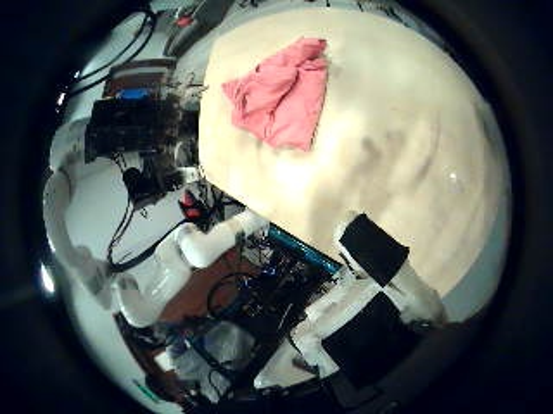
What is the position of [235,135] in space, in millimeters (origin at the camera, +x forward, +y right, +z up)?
(424, -128, 243)

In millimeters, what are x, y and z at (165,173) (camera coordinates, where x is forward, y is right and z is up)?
(183, -186, 52)

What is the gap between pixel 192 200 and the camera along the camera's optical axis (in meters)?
1.553

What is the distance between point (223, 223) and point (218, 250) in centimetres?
9.8

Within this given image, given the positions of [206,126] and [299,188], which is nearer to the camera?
[299,188]

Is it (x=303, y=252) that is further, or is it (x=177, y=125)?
(x=303, y=252)

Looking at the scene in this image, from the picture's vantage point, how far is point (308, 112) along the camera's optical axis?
0.242 m

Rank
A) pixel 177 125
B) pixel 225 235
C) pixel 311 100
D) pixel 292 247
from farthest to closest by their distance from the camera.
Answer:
1. pixel 292 247
2. pixel 225 235
3. pixel 311 100
4. pixel 177 125

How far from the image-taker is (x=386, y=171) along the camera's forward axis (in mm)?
212

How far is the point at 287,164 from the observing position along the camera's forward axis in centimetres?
35.0

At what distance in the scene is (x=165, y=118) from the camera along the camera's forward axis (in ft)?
0.439

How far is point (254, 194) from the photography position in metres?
0.466

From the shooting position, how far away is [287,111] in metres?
0.266

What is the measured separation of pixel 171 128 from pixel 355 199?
15.25 inches

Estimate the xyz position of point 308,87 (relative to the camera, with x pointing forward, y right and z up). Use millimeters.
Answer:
(218, 81, 256)

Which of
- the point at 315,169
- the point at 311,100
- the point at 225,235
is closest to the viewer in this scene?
the point at 311,100

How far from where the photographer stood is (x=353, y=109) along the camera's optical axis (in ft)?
0.679

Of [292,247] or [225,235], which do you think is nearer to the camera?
[225,235]

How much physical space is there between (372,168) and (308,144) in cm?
15.1

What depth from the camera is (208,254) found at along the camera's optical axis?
34.0cm

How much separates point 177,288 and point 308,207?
423mm

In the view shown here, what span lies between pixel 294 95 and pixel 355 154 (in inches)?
7.48

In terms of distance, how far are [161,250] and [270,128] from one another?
42.9 centimetres
